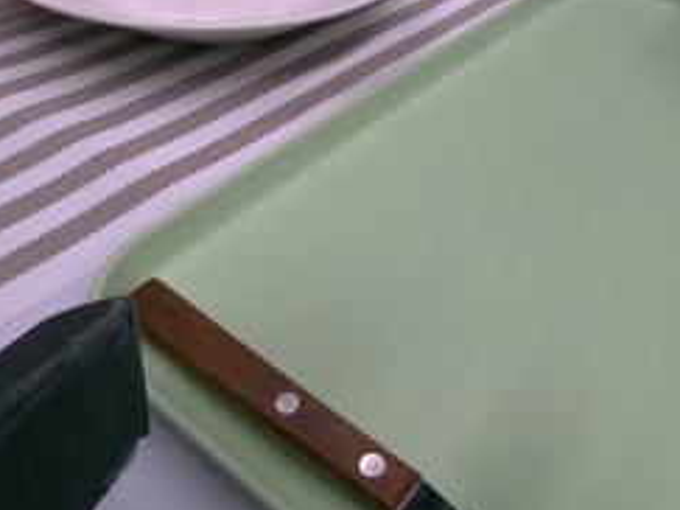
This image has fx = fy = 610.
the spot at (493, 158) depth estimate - 25 centimetres
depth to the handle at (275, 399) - 16 centimetres
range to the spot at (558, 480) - 15 centimetres
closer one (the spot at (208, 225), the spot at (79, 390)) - the spot at (79, 390)
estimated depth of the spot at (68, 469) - 7 centimetres
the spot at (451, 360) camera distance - 18 centimetres
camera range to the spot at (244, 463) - 15 centimetres
